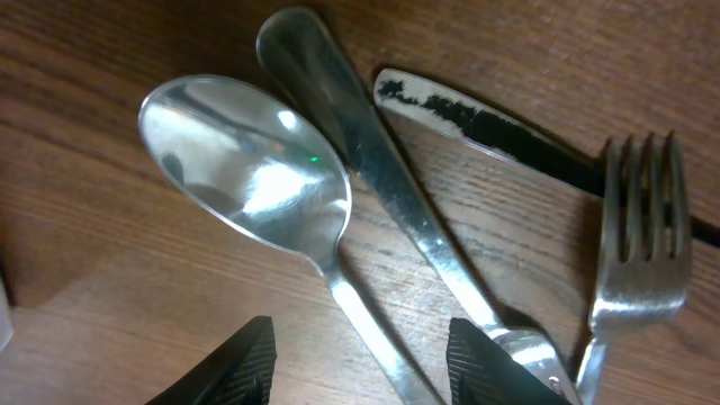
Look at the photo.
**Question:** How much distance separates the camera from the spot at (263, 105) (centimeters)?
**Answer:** It's 8.8 cm away.

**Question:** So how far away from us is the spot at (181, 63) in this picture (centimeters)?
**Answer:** I'd say 9.6 cm.

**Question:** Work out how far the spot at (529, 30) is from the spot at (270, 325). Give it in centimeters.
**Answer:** Approximately 9.9 cm.

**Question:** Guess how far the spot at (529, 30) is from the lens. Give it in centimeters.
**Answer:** Maybe 9.1 cm.

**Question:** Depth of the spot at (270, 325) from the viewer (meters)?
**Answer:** I'd say 0.092 m.

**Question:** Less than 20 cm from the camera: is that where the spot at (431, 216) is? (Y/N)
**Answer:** Y

